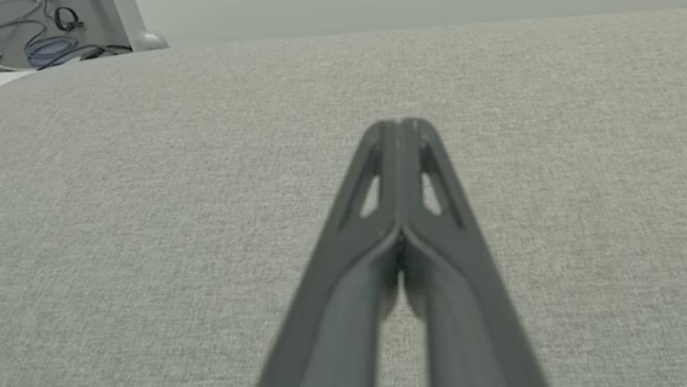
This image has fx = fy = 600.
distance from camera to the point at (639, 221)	28.1cm
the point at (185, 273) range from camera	30.5cm
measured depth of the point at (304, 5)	72.9cm
